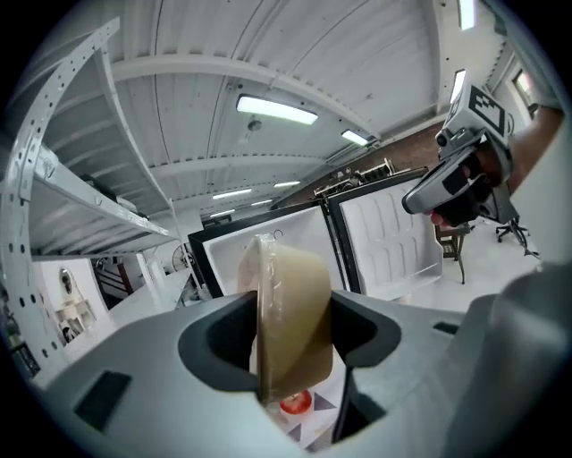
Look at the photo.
The surface at column 272, row 136 and the surface at column 380, row 158 differ in depth, and the closer of them is the surface at column 272, row 136.
In this image, the depth of the surface at column 365, row 216 is roughly 0.4 metres.
Measured point to point, the surface at column 204, row 119 and the surface at column 365, row 216 are 2.3 metres apart.
The surface at column 280, row 158 lies at roughly 3.4 metres from the camera.
